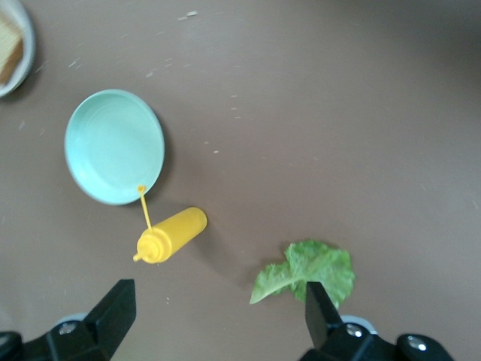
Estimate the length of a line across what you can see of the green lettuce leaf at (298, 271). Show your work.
Real size ≈ 14.3 cm
Edge pixels: (263, 270), (354, 274)
Apparent size = √((354 − 263)² + (274 − 270)²) = 91 px
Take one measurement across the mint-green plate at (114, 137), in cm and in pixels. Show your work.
Real size ≈ 19.9 cm
Edge pixels: (114, 89), (114, 204)
Apparent size = 204 − 89 = 115 px
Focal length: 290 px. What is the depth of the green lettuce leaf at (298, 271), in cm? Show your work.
Distance from the camera = focal length × real size / apparent size = 290 × 14.3 / 91 = 45.6 cm
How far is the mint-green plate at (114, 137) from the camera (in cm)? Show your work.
Distance from the camera = focal length × real size / apparent size = 290 × 19.9 / 115 = 50.2 cm
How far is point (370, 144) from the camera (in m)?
0.432
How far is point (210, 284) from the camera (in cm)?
52.4
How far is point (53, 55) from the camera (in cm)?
54.3
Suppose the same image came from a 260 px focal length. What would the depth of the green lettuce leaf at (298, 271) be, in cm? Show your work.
Distance from the camera = focal length × real size / apparent size = 260 × 14.3 / 91 = 40.9 cm
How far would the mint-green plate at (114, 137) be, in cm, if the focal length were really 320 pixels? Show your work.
Distance from the camera = focal length × real size / apparent size = 320 × 19.9 / 115 = 55.4 cm
